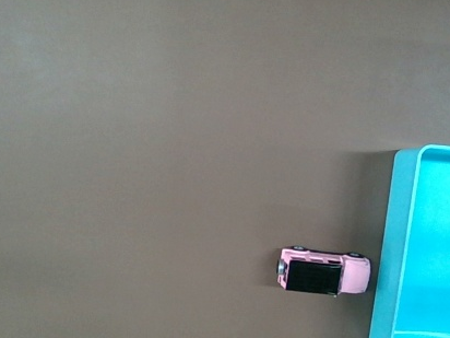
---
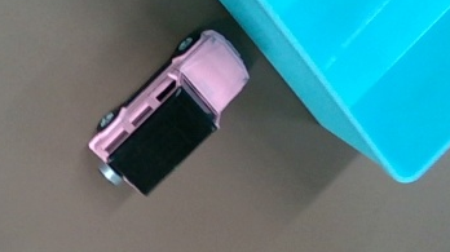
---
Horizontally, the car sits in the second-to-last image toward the right.
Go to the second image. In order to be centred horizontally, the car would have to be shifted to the right.
